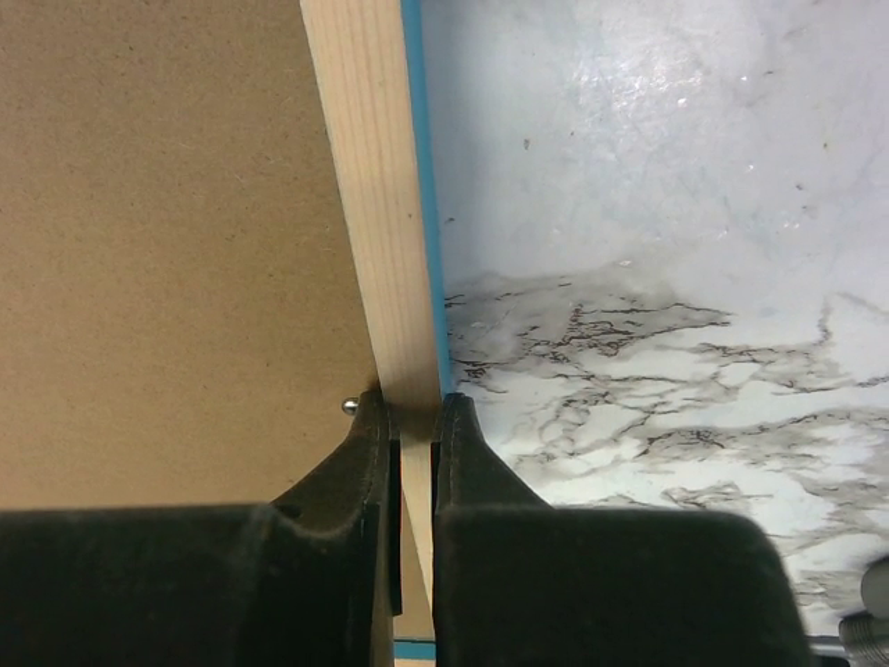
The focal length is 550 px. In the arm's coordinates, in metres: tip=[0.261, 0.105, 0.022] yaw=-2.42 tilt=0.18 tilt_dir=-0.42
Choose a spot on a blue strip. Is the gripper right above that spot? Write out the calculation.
Blue strip: pixel (411, 20)
Where the gripper would land: (428, 387)
Gap right in the image ~ 0.001 m
Gap up in the image ~ 0.094 m
Image right, in the arm's axes = (cos(yaw), sin(yaw)) = (cos(-2.42), sin(-2.42)) = (-0.751, -0.661)
Image up, in the arm's axes = (-sin(yaw), cos(yaw)) = (0.661, -0.751)
Move = gap right * image right + gap up * image up = 0.001 * (-0.751, -0.661) + 0.094 * (0.661, -0.751) = (0.061, -0.071) m
Target = tip + move = (0.261, 0.105) + (0.061, -0.071) = (0.322, 0.034) m
Distance to move = sqrt(0.061**2 + (-0.071)**2) = 0.094 m
Lined up (within 0.02 m)? 0.094 >= 0.02, so no
